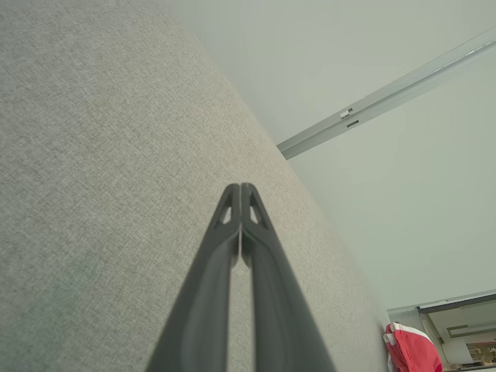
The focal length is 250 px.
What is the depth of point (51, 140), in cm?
14.7
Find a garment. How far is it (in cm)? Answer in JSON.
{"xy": [411, 351], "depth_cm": 43.5}
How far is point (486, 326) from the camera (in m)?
3.127
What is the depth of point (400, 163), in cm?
78.6
